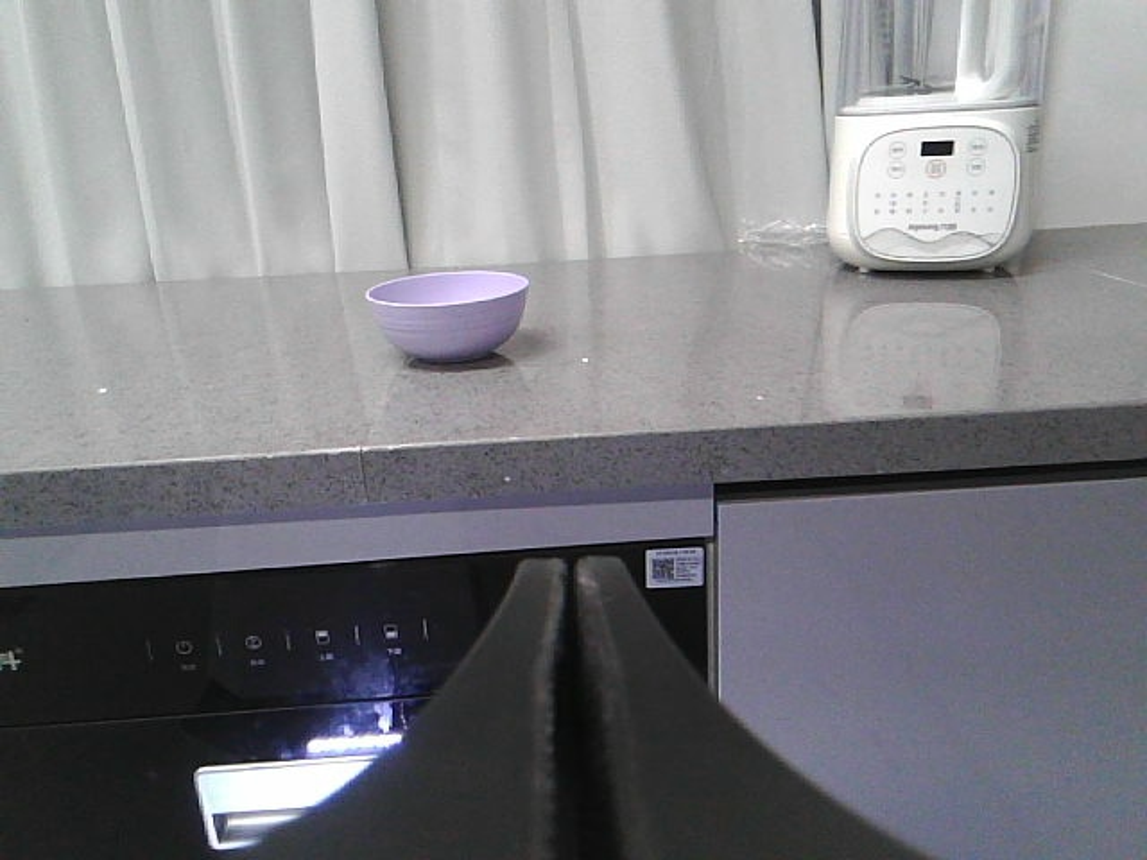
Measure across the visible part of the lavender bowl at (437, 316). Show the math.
Actual span ≈ 11.4 cm
Edges: (375, 316), (520, 316)
Apparent span = 520 - 375 = 145 px
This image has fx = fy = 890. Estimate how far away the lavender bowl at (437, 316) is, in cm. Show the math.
Depth = focal length * actual span / apparent span = 890 * 11.4 / 145 = 70.0 cm
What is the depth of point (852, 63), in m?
1.05
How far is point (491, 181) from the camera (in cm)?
114.4
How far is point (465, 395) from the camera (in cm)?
65.0
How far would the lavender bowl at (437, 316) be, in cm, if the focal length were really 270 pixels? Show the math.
Depth = focal length * actual span / apparent span = 270 * 11.4 / 145 = 21.2 cm
